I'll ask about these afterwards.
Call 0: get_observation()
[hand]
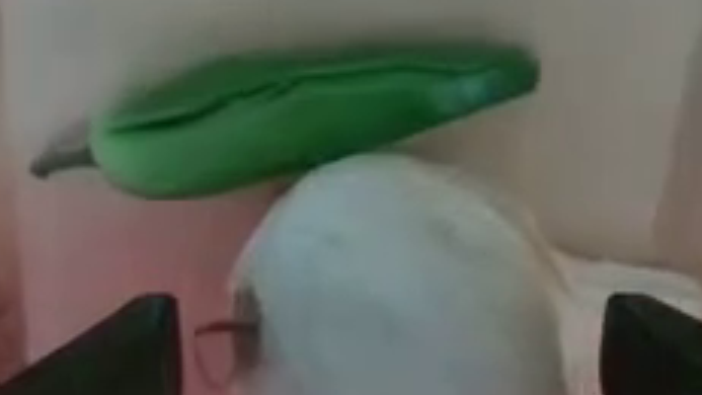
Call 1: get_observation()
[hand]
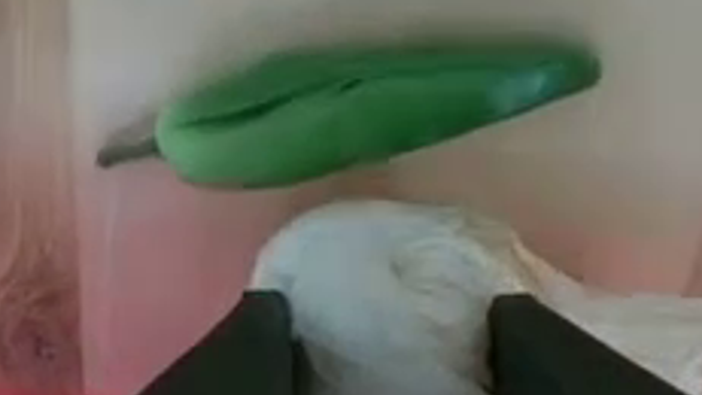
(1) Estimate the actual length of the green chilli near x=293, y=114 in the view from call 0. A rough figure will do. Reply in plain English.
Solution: Physically, the green chilli near x=293, y=114 in the view from call 0 is about 6 cm in length.
